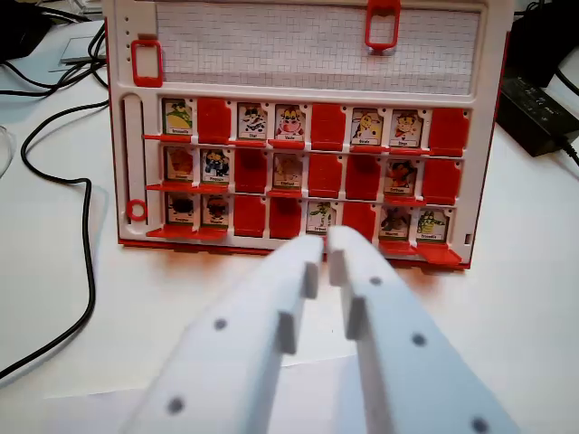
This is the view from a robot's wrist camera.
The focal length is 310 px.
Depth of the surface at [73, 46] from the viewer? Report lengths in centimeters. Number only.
54.6
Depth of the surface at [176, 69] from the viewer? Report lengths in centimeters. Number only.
25.6
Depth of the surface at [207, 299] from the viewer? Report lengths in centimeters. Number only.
26.2
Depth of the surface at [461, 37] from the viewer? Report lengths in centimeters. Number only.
23.5
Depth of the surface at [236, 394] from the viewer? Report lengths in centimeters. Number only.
5.1
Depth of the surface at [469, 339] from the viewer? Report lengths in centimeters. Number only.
23.5
